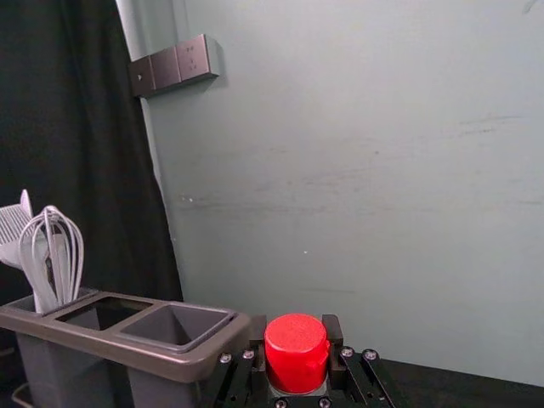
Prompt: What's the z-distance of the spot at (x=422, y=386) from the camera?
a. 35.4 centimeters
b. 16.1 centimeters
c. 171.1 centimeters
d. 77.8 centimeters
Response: a. 35.4 centimeters

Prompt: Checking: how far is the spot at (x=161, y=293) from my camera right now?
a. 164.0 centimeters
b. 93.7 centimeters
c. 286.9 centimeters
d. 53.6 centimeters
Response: b. 93.7 centimeters

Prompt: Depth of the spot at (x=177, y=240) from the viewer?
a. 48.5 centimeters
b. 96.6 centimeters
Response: b. 96.6 centimeters

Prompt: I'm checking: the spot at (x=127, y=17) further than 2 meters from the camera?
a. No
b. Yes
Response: a. No

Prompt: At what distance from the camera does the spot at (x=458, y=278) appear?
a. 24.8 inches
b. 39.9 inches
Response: a. 24.8 inches

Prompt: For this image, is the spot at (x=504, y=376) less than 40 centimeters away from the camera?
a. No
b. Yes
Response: a. No

